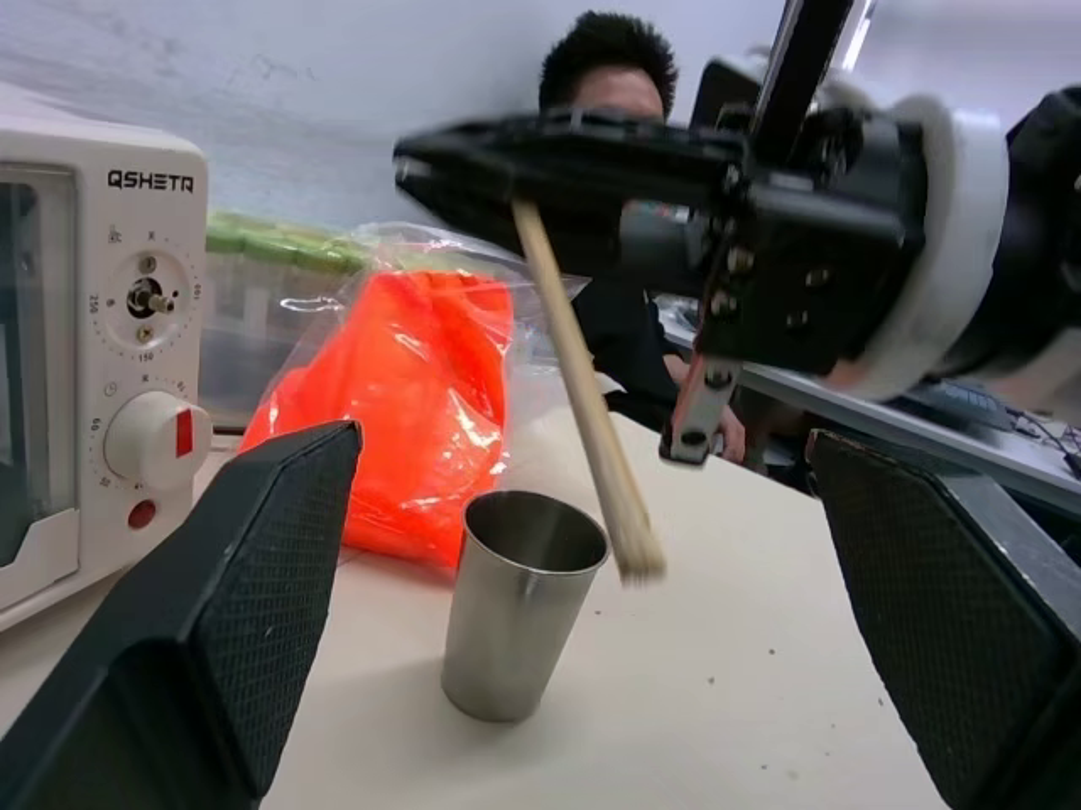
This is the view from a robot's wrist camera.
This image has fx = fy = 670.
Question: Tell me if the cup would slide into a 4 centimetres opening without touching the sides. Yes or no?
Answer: no

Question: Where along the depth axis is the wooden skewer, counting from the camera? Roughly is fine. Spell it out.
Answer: ten centimetres

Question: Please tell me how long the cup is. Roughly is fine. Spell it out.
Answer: ten centimetres

